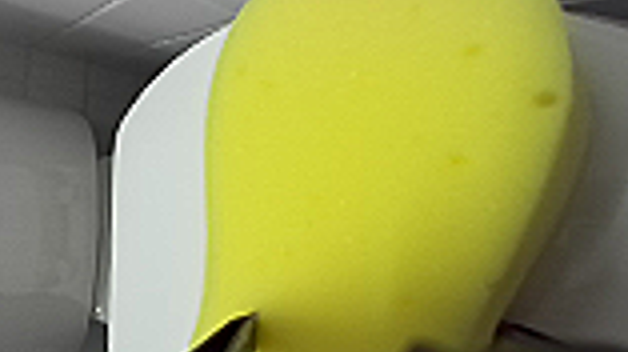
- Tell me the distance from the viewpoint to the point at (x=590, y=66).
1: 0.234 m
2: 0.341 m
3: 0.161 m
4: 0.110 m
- 4
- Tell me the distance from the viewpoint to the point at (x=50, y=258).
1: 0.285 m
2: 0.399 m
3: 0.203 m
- 2
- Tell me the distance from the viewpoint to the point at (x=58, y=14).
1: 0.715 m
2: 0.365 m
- 2
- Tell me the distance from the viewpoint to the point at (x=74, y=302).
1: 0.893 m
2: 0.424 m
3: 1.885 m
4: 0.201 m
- 2
